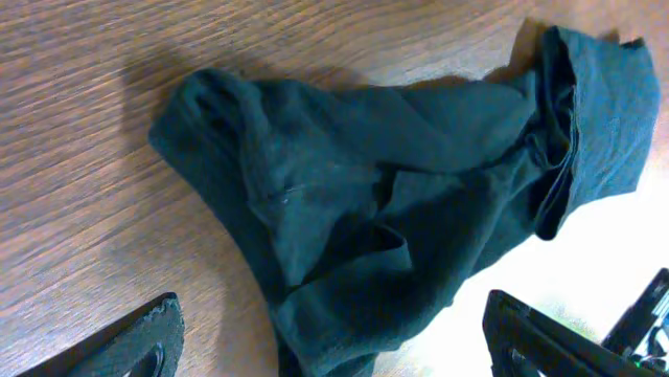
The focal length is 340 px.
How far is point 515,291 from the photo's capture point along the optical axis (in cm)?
31.6

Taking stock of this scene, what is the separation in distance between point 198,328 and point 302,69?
0.432 feet

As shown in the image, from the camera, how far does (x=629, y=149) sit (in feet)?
0.945

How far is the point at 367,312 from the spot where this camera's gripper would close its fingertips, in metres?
0.047

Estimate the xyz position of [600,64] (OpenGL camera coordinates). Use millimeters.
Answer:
(196, 92, -249)

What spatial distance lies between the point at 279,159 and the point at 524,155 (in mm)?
181

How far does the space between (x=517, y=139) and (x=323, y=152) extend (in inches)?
6.08

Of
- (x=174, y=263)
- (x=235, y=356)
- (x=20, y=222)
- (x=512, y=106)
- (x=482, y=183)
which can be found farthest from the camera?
(x=512, y=106)

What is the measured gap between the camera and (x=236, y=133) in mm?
132

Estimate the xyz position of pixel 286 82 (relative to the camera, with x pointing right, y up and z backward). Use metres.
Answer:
(-0.020, 0.044, -0.138)

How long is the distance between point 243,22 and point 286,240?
0.300 feet

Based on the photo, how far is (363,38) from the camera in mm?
171

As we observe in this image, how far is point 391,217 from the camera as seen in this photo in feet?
0.584

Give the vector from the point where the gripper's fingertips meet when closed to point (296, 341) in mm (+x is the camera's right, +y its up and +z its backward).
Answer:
(-14, -23, -30)

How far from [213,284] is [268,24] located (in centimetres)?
12.0

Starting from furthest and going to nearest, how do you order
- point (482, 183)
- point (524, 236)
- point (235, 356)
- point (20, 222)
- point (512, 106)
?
point (524, 236)
point (512, 106)
point (482, 183)
point (235, 356)
point (20, 222)

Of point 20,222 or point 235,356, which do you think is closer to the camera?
point 20,222

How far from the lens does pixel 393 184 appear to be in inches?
6.95

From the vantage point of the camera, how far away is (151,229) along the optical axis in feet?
0.459

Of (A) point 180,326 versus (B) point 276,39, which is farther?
(B) point 276,39

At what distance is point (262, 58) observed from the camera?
14.8 centimetres

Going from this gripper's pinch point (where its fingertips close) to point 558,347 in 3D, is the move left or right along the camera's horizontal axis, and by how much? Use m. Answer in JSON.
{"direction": "right", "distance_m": 0.044}

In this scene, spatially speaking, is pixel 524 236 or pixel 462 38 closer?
pixel 462 38

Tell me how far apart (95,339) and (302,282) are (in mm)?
82

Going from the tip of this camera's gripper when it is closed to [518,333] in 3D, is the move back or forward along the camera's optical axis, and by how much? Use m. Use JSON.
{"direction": "back", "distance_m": 0.018}

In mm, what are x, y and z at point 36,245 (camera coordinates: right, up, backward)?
(-108, -20, -121)

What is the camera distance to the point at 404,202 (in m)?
0.181
